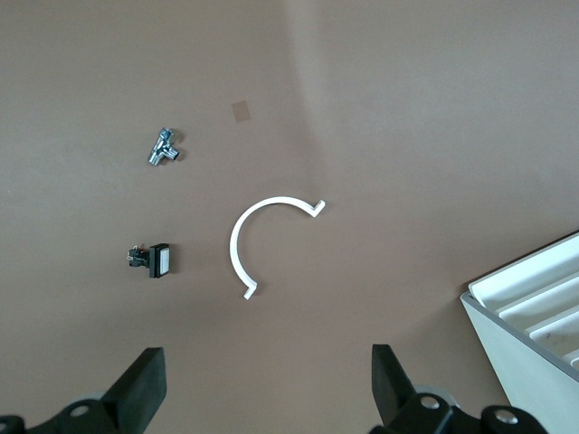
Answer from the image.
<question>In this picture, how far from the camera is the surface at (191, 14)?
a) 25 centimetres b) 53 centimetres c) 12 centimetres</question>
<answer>b) 53 centimetres</answer>
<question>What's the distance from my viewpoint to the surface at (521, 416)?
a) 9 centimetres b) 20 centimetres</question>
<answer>a) 9 centimetres</answer>
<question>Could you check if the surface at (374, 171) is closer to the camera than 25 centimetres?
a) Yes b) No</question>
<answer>b) No</answer>
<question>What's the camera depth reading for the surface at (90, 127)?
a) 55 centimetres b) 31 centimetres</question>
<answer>a) 55 centimetres</answer>
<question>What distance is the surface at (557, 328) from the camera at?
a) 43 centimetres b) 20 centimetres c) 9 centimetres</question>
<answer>a) 43 centimetres</answer>
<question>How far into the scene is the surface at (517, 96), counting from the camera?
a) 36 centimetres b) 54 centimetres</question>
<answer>b) 54 centimetres</answer>
